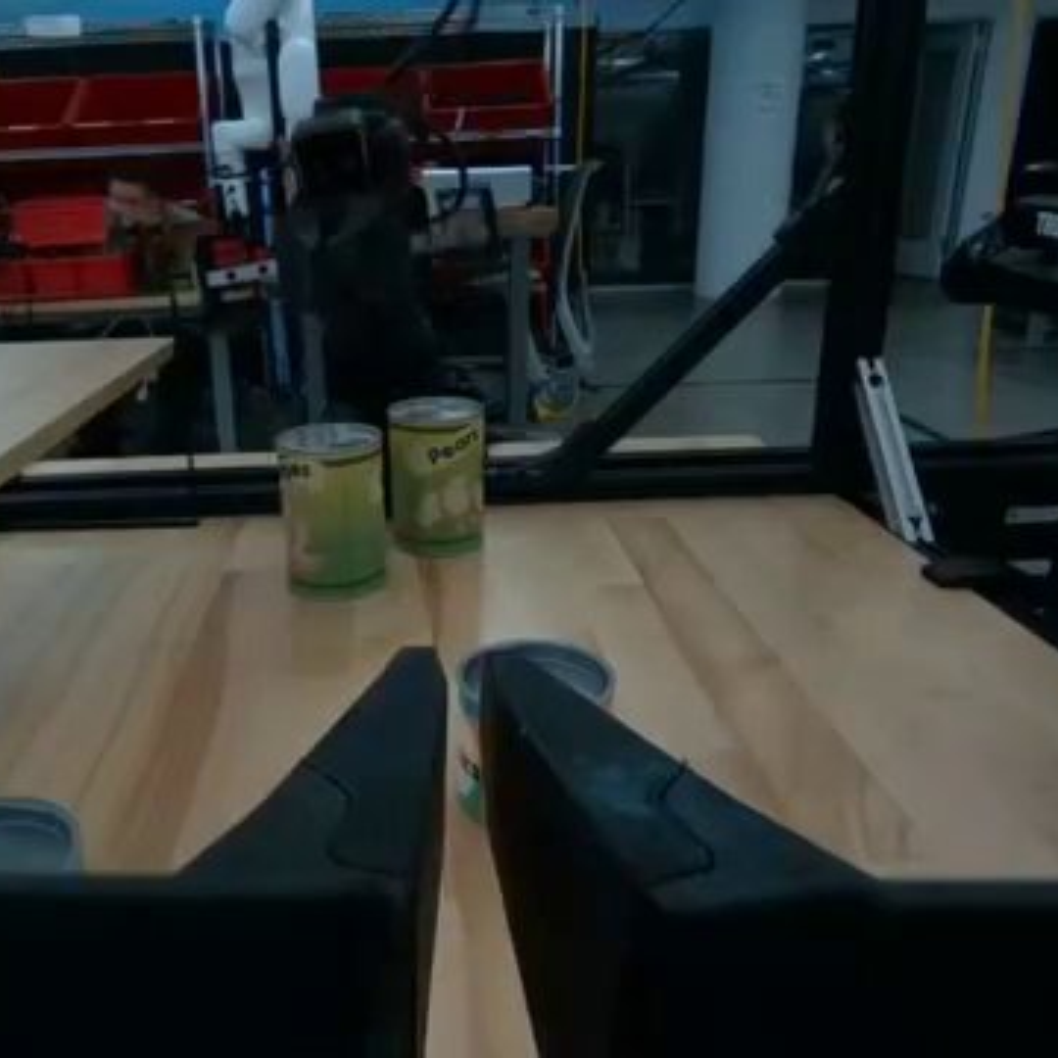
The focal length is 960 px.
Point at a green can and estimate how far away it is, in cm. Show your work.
Location: (330, 454)
Endpoints: (327, 423), (339, 596)
Apparent span = sqrt((339 - 327)^2 + (596 - 423)^2) = 173 px
Actual span: about 11.1 cm
Depth = focal length * actual span / apparent span = 960 * 11.1 / 173 = 61.6 cm
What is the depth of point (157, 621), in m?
0.591
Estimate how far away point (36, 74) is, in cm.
435.1
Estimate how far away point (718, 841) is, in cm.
6.3
